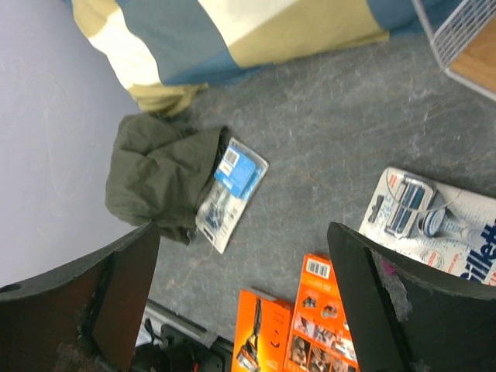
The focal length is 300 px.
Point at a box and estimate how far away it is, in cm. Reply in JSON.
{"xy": [264, 315], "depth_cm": 47.0}
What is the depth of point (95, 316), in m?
0.09
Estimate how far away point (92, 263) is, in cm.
9.2
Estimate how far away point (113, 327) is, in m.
0.10
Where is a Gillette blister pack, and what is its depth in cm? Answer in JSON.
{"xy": [242, 170], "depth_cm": 53.3}
